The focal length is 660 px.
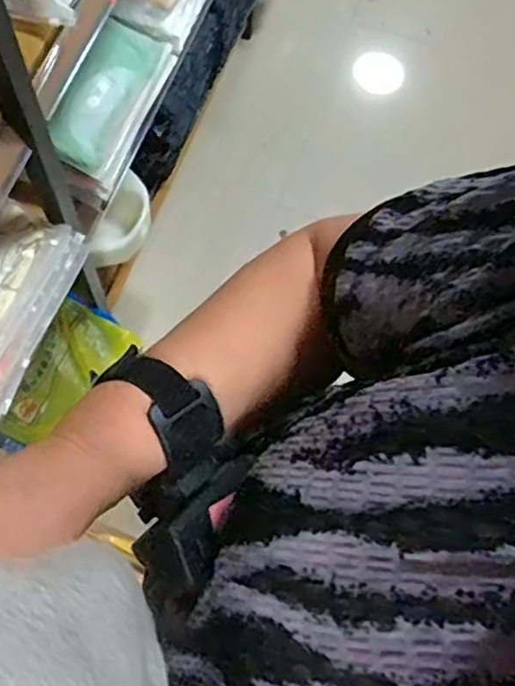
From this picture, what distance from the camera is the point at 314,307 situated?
357 millimetres

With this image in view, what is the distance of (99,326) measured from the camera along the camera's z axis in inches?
51.18

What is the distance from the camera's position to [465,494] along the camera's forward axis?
223 mm

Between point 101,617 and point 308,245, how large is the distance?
22.8 centimetres

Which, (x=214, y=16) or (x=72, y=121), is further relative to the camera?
(x=214, y=16)

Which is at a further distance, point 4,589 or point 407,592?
point 407,592

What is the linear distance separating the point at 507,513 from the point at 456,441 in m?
0.025

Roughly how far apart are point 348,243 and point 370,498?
5.50 inches

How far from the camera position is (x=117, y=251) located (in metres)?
1.374

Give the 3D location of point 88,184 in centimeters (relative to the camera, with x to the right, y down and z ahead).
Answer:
(-25.9, -24.3, 95.9)

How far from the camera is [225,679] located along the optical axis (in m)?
0.266

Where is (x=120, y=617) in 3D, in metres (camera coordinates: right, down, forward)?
(-0.047, 0.091, 0.231)

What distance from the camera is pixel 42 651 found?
20.0 cm

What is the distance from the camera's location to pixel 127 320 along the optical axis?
1.469m

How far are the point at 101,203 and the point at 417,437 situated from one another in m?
0.841

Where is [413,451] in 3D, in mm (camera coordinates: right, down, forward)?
(51, 34, 237)

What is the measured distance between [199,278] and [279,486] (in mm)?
1310

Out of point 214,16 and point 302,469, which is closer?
point 302,469

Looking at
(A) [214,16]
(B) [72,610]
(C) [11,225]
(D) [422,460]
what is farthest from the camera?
(A) [214,16]

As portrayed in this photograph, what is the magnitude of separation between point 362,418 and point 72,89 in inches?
34.42

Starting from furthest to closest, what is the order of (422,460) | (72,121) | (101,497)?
(72,121)
(101,497)
(422,460)

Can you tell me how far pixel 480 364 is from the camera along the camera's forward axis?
0.741ft

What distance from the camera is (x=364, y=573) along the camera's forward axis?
0.234 m
